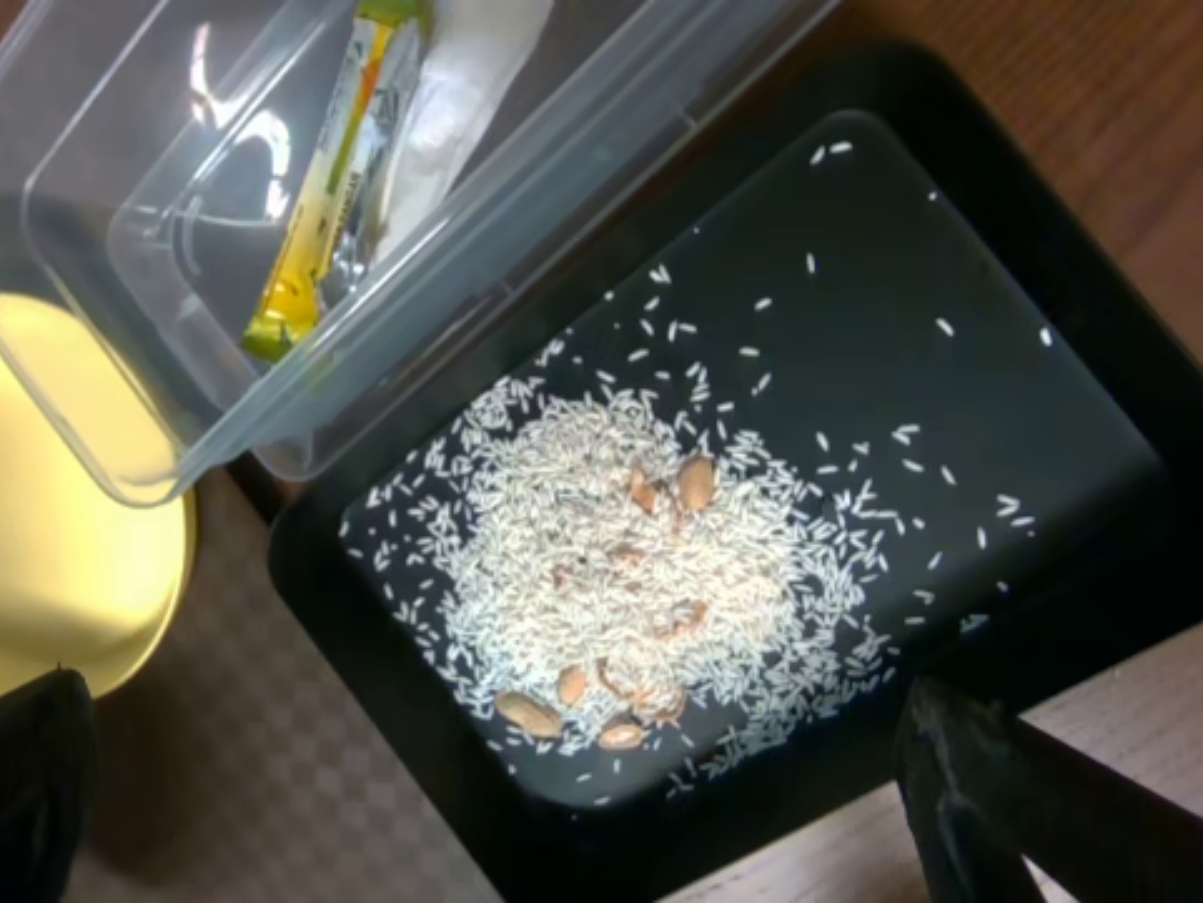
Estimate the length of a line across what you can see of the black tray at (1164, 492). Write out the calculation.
Real span ≈ 29.0 cm
Edge pixels: (418, 781), (1111, 266)
Apparent span = √((1111 - 418)² + (781 - 266)²) = 863 px
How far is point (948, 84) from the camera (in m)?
0.245
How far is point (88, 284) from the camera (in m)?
0.291
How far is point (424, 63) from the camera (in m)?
0.269
